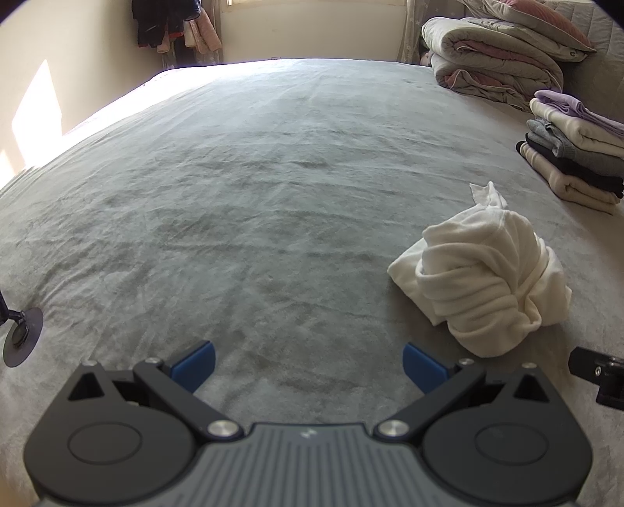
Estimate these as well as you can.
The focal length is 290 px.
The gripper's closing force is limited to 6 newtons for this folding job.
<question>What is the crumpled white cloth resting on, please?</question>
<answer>It is resting on a bed with a grey cover.</answer>
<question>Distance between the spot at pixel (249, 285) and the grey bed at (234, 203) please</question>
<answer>About 13.0cm.</answer>
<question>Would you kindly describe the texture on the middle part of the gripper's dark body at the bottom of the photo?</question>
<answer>Parallel raised ridges</answer>
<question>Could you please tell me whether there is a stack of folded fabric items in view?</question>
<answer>Yes, there is a stack of folded fabric items on the right.</answer>
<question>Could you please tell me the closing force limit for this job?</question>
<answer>6 newtons</answer>
